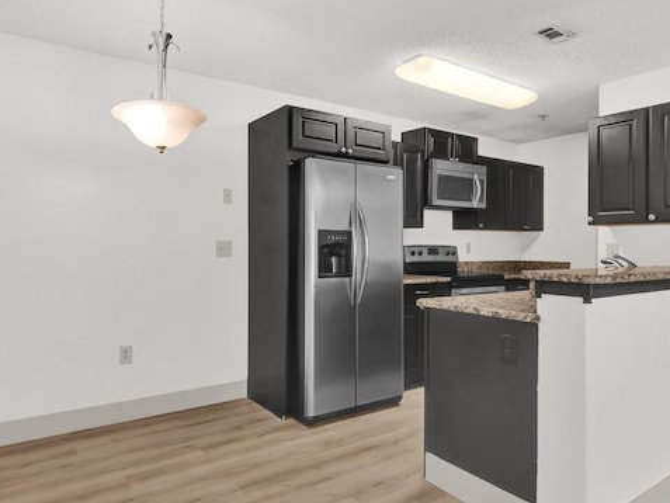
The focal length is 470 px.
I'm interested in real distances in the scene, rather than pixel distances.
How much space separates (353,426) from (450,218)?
2.80m

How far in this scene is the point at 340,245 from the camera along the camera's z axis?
3.36 m

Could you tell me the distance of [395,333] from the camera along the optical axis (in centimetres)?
366

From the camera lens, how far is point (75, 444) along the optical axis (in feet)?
9.48

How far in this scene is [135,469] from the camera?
8.45 feet

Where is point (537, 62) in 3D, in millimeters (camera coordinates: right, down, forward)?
(1418, -1328, 3340)

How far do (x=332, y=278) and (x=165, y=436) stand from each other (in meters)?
1.48

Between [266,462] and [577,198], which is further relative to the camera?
[577,198]

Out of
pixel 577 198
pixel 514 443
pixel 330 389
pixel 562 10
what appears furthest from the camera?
pixel 577 198

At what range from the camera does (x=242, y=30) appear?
2824 mm

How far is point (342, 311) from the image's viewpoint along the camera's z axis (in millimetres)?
3351

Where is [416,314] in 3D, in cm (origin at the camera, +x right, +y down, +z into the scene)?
(69, 53, 404)

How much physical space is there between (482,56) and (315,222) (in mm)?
1614

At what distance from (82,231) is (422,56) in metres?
2.57

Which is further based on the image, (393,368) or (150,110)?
(393,368)

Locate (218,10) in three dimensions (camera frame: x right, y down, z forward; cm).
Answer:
(-64, -133, 258)

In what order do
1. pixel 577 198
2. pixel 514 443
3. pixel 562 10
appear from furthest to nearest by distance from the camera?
pixel 577 198
pixel 562 10
pixel 514 443

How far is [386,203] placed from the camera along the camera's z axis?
3565mm

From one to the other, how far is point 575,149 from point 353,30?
3675 millimetres

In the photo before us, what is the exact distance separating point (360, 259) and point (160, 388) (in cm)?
172

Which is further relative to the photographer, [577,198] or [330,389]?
[577,198]

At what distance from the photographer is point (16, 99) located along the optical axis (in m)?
2.90

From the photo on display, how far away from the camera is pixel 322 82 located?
12.4 feet
